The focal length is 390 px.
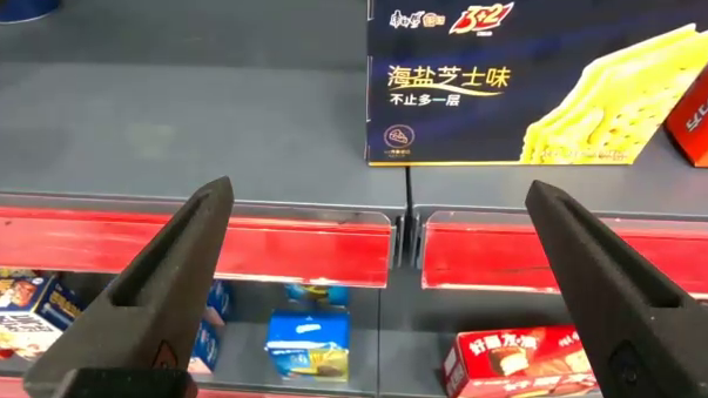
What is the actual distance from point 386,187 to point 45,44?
1.152 feet

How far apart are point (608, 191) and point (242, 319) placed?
0.50 metres

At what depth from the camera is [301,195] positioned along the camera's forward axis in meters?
0.22

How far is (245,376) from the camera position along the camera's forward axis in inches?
20.35

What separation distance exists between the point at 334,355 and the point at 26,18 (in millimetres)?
477

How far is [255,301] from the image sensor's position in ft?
1.88

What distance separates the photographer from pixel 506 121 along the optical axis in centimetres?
20.2

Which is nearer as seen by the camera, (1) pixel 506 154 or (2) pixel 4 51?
(1) pixel 506 154

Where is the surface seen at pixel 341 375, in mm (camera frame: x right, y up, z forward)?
(-17, -232, 495)

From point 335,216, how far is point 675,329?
15.4cm

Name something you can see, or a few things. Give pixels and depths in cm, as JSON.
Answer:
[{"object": "dark-blue cracker box", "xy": [533, 80], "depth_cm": 18.4}, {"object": "red rail", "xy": [299, 243], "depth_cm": 21.1}]

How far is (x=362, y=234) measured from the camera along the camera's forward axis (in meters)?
0.21

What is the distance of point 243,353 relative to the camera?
21.07 inches

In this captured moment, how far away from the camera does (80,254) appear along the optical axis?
0.23 m

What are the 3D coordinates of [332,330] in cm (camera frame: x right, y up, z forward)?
(-2.5, -15.6, 44.8)

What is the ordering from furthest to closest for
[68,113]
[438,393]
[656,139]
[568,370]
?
[438,393]
[568,370]
[68,113]
[656,139]

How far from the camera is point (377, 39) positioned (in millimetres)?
173

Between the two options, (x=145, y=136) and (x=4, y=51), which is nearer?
(x=145, y=136)
